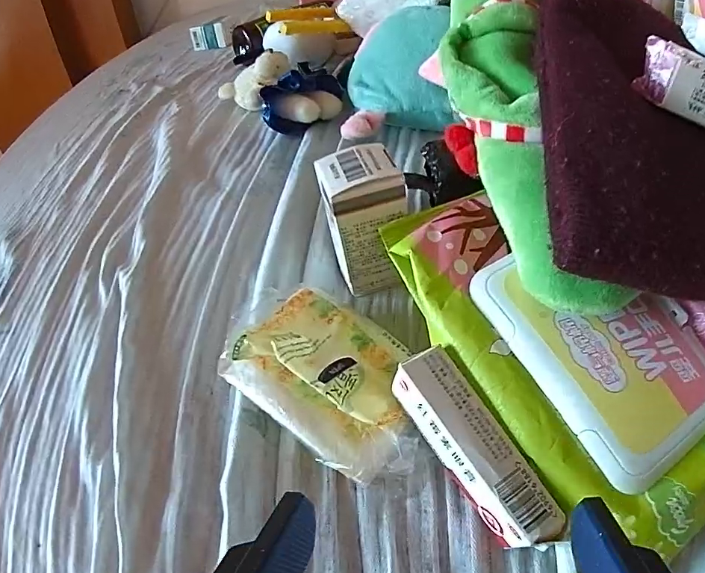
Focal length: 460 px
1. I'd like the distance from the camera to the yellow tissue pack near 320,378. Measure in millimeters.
Approximately 164 mm.
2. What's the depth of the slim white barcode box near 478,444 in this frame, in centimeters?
About 13.0 cm.
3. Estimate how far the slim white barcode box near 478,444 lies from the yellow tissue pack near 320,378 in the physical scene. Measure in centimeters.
Around 6.2 cm.
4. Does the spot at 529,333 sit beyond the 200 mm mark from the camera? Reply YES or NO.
NO
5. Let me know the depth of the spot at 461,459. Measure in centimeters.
I'd estimate 13.0 cm.
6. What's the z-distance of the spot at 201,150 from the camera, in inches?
12.8 in from the camera.
